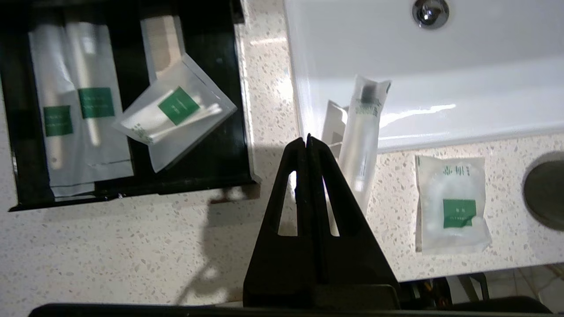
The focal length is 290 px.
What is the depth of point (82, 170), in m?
0.274
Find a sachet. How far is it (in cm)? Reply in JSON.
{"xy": [452, 204], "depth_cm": 26.4}
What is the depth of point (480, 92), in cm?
44.2
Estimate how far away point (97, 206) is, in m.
0.283
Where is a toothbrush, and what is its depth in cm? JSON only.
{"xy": [361, 145], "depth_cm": 27.6}
